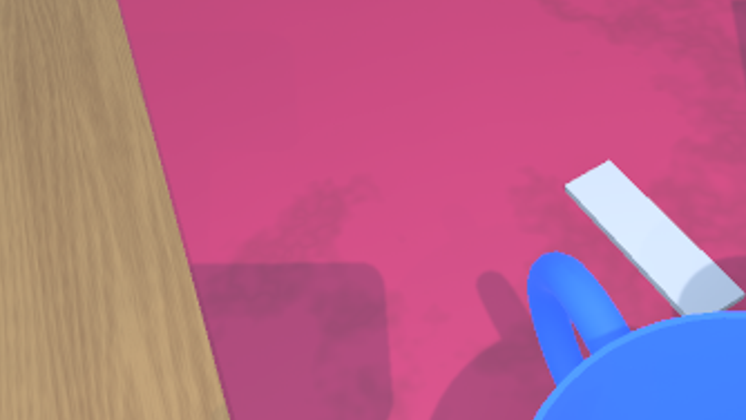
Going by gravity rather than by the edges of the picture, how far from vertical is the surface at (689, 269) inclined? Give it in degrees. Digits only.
90

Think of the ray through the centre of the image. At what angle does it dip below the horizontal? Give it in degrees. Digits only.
53

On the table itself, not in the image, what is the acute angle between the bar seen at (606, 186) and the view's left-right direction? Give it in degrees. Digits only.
62

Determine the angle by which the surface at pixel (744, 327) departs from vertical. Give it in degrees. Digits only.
3

